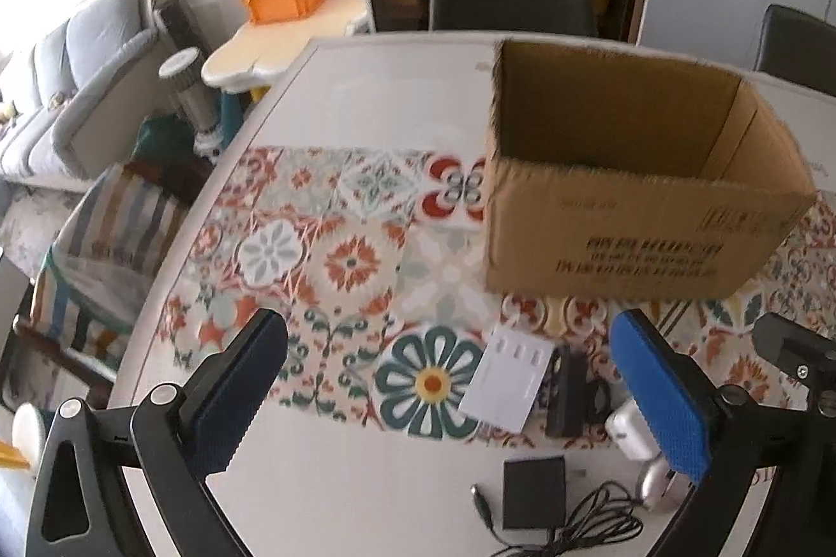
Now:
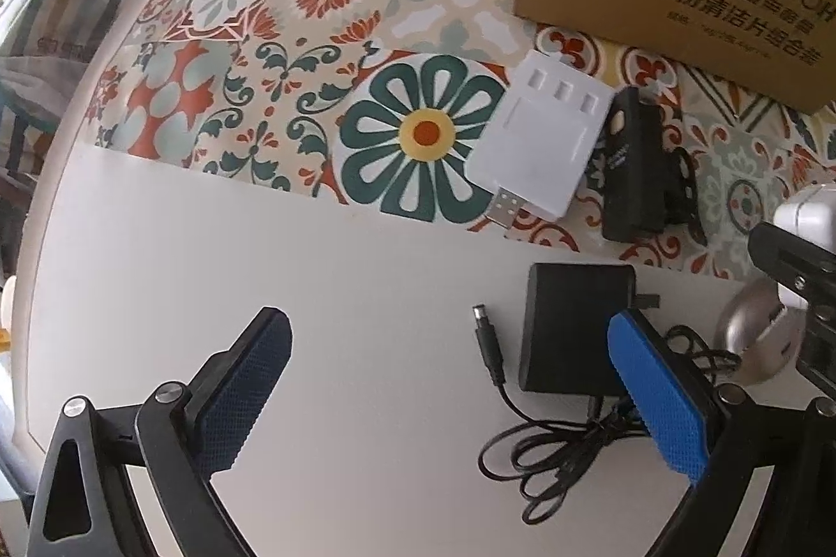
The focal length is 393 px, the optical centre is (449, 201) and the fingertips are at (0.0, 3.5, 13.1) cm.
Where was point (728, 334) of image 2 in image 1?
[640, 486]
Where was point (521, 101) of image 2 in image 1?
[492, 362]
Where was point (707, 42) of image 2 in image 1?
[626, 285]
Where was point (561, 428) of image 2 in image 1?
[530, 548]
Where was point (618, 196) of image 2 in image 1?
[554, 414]
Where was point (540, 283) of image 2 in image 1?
[508, 473]
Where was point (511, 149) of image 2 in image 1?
[487, 395]
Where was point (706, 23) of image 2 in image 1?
[622, 278]
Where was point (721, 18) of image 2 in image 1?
[631, 274]
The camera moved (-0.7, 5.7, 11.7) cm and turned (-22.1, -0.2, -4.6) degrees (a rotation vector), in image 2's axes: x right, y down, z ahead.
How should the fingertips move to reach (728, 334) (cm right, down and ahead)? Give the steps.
In image 1: (640, 486)
Lens distortion: too large to triangulate
Depth by eye: about 13.8 cm
Right of the camera: about 12.7 cm
Down from the camera: about 6.1 cm
From the fingertips = (right, down, depth) - fingertips = (12.7, 6.1, 13.8) - (0.0, 3.5, 13.1) = (12.7, 2.6, 0.7) cm
Would closing now pinch that exact spot? no
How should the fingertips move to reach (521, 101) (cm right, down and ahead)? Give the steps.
In image 1: (492, 362)
Lens distortion: too large to triangulate
Depth by eye: about 17.6 cm
Right of the camera = (x - centre x) * depth / focal length = (521 - 449) * 17.6 / 393 = 3.2 cm
Down from the camera = (y - centre y) * depth / focal length = (101 - 201) * 17.6 / 393 = -4.5 cm
From the fingertips = (right, down, depth) - fingertips = (3.2, -4.5, 17.6) - (0.0, 3.5, 13.1) = (3.2, -8.0, 4.5) cm
Would closing now pinch that exact spot? no
